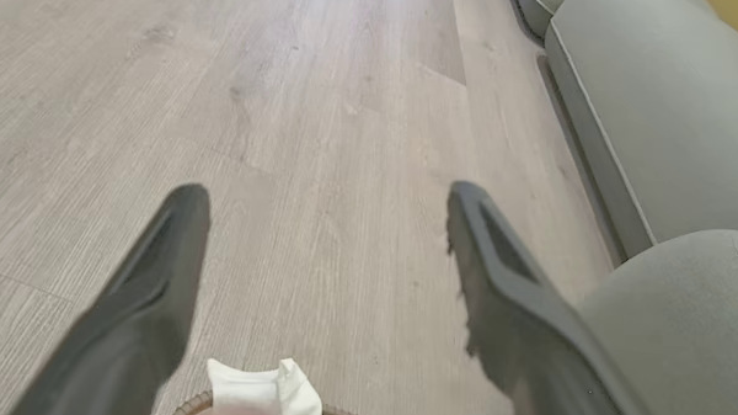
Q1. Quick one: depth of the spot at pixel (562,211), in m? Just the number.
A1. 1.233

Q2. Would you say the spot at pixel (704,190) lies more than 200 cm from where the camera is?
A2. No

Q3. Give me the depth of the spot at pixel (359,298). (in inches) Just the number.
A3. 31.8

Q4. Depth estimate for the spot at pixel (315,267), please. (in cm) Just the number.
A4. 80.8

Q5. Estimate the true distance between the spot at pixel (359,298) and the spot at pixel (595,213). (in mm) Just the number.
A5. 701

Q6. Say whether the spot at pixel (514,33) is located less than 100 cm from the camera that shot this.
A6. No

